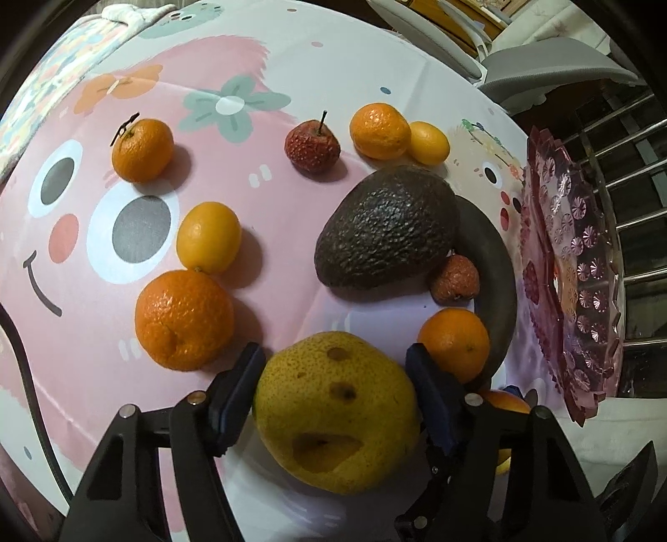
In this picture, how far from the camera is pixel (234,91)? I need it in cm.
About 12.9 centimetres
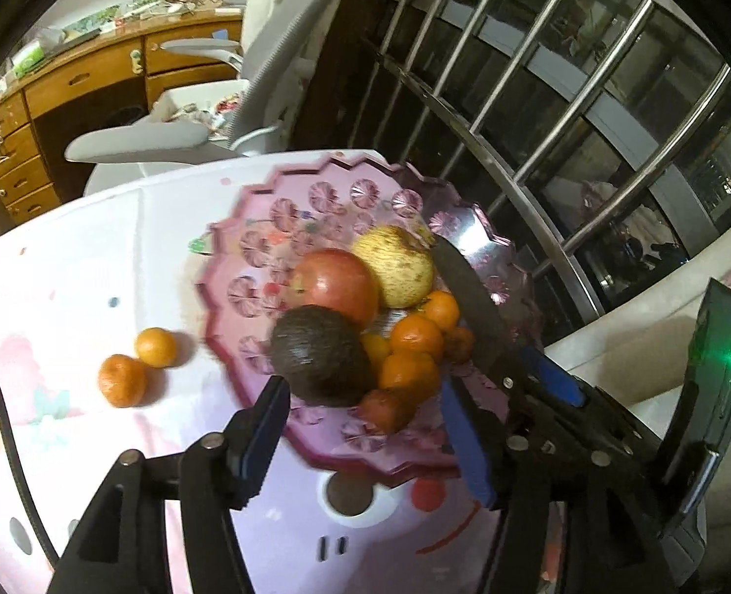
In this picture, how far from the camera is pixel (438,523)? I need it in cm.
About 19.6 centimetres
